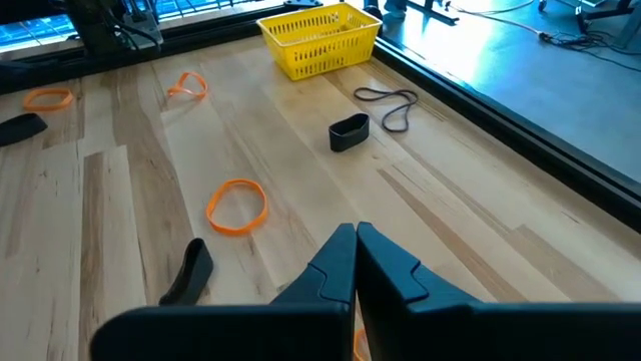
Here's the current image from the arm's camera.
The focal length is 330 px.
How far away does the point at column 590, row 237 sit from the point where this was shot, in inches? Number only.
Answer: 10.2
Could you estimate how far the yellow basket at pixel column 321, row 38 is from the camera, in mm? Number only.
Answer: 421
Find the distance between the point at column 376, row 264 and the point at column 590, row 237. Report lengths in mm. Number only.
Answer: 274
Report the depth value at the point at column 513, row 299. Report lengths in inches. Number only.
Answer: 8.9
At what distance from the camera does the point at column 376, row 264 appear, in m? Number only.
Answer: 0.075
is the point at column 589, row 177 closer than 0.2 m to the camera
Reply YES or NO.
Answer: NO
